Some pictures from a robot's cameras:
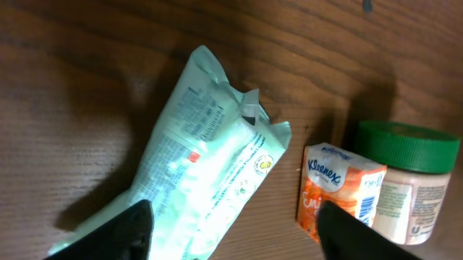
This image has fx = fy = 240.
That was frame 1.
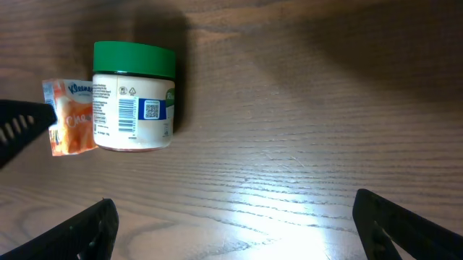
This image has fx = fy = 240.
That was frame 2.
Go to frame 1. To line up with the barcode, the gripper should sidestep right.
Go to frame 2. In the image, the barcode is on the left.
